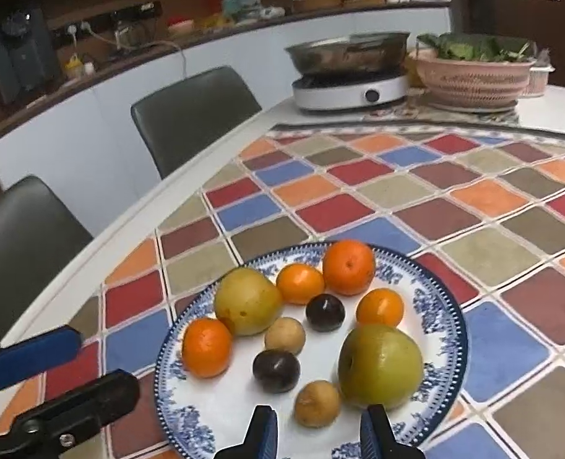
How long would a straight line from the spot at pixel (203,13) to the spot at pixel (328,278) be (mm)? The distance is about 2203 millimetres.
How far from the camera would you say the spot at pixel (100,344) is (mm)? 315 millimetres.
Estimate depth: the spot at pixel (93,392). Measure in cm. 11.3 centimetres or so.
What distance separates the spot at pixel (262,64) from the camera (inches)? Close to 69.0 inches.
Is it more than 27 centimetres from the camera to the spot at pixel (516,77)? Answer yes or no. Yes
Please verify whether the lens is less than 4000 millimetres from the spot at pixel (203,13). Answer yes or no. Yes
